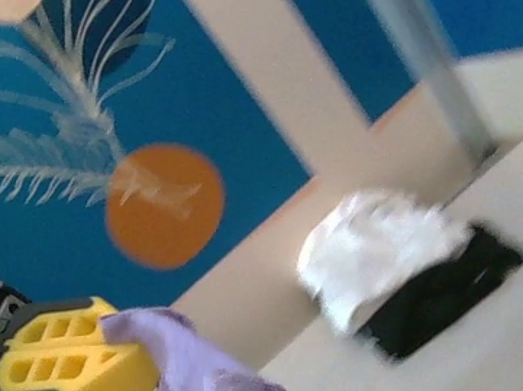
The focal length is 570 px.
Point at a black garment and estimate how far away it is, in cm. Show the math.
Location: (452, 287)
Edge pixels: (381, 348), (502, 240)
Apparent size = √((502 - 381)² + (348 - 240)²) = 162 px
True size ≈ 17.5 cm
Depth = focal length · true size / apparent size = 570 · 17.5 / 162 = 61.6 cm
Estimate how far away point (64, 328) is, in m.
0.232
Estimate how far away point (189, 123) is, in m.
0.736
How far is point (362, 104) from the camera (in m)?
0.800
